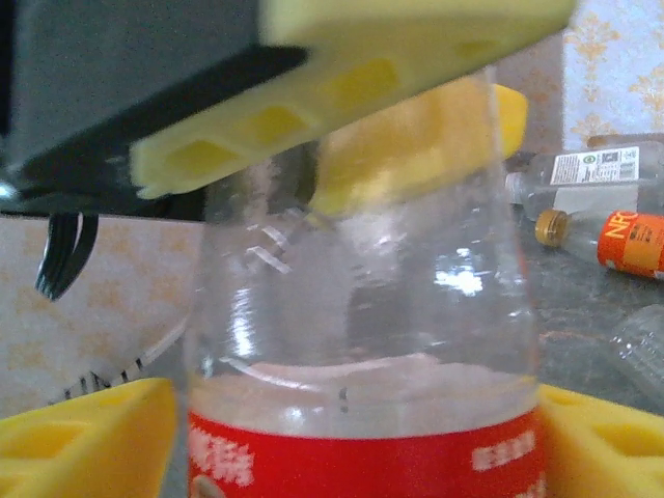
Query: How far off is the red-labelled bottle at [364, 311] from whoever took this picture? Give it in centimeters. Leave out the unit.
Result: 6.7
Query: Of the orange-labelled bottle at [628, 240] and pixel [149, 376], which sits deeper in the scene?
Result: pixel [149, 376]
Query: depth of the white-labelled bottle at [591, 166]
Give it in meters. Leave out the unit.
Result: 0.467
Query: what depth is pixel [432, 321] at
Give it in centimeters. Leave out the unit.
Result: 6.7
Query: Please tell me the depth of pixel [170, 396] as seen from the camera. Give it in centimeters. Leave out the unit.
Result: 9.2
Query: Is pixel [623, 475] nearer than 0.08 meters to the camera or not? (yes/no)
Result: Yes
